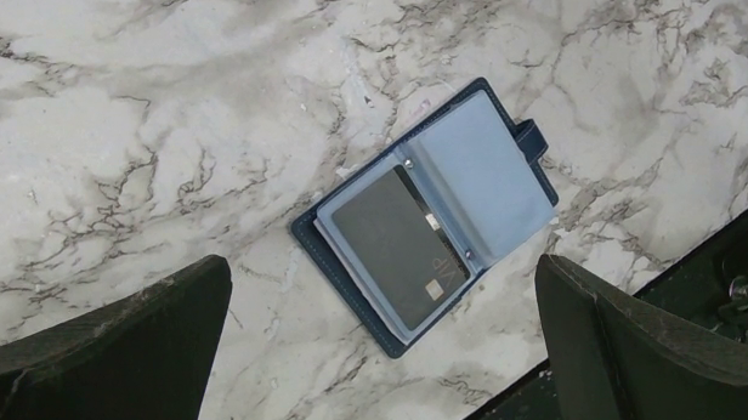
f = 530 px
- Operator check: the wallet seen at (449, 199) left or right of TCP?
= right
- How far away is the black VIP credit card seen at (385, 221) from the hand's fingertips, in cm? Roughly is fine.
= 16
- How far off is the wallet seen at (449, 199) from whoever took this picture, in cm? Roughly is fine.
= 32
